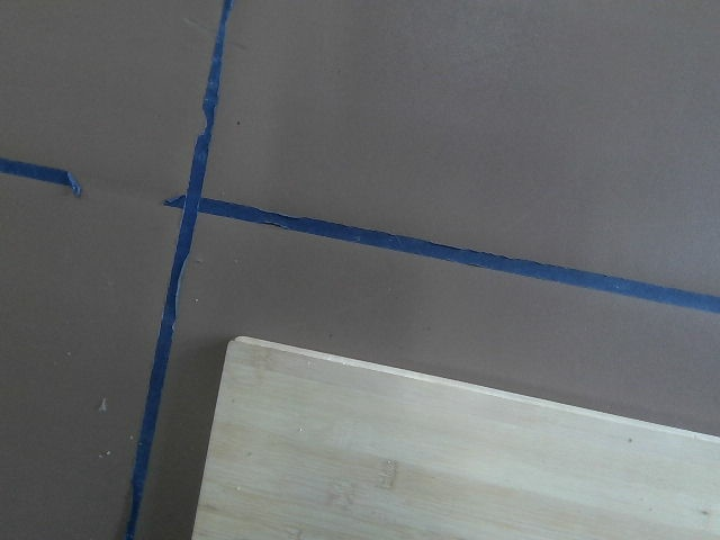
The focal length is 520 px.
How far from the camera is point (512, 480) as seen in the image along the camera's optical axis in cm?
31.9

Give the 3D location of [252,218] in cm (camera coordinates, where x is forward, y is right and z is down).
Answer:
(34.7, -7.3, -3.3)

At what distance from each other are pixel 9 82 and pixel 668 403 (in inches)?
19.23

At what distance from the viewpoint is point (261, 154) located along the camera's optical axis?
346 mm

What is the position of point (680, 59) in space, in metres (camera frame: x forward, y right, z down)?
(0.322, 0.198, -0.130)

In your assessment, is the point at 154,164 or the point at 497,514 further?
the point at 154,164

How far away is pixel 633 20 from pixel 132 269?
363 millimetres

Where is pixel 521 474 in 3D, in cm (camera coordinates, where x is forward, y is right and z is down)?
(31.9, 9.8, 12.6)

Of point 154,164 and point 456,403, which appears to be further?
point 154,164

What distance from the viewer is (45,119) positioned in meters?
0.358

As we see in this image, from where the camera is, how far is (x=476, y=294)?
33.5cm

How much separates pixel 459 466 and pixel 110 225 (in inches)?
11.00

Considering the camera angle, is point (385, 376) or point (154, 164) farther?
point (154, 164)

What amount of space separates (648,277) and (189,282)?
0.974 feet

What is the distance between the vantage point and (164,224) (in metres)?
0.352

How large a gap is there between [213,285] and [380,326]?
0.116 metres

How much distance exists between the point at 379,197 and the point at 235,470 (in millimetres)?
199

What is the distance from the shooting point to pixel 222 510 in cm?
33.4

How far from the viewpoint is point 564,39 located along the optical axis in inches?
12.90

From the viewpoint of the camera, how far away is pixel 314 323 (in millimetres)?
344

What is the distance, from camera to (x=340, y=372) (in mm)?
328
